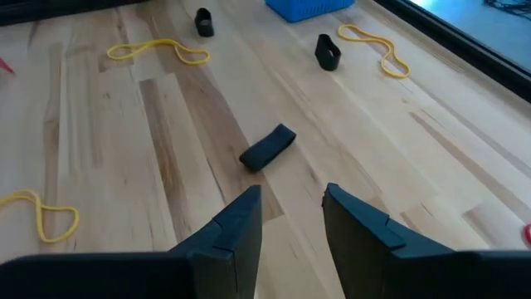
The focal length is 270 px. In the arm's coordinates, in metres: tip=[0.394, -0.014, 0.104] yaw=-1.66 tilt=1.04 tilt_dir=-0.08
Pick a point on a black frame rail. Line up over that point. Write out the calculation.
Black frame rail: pixel (499, 67)
Spot straight below the gripper: (287, 272)
Offset right in the image ≈ 0.268 m
Offset up in the image ≈ 0.231 m
Image right, in the arm's axes = (cos(yaw), sin(yaw)) = (cos(-1.66), sin(-1.66)) = (-0.089, -0.996)
Image up, in the arm's axes = (-sin(yaw), cos(yaw)) = (0.996, -0.089)
Move = offset right · image right + offset up · image up = 0.268 · (-0.089, -0.996) + 0.231 · (0.996, -0.089) = (0.206, -0.287) m
Target = tip + move = (0.394, -0.014) + (0.206, -0.287) = (0.600, -0.301) m
Length of the move = √(0.206² + (-0.287)²) = 0.353 m
Lined up before moving (within 0.02 m)? 0.353 ≥ 0.02, so no
